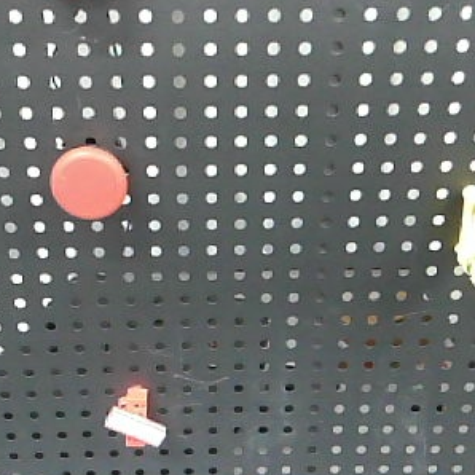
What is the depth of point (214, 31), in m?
0.389
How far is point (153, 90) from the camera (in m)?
0.401
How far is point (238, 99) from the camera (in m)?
0.404
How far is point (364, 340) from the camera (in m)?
0.468
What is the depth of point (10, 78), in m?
0.396
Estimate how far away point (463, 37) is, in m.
0.394
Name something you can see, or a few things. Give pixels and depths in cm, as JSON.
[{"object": "black perforated pegboard panel", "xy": [85, 257], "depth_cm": 44.0}]
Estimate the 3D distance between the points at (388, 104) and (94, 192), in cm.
15.8
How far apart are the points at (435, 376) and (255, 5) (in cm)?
24.4
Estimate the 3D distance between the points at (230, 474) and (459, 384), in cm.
15.6
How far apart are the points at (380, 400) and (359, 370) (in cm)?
2.6
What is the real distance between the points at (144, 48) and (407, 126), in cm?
14.2
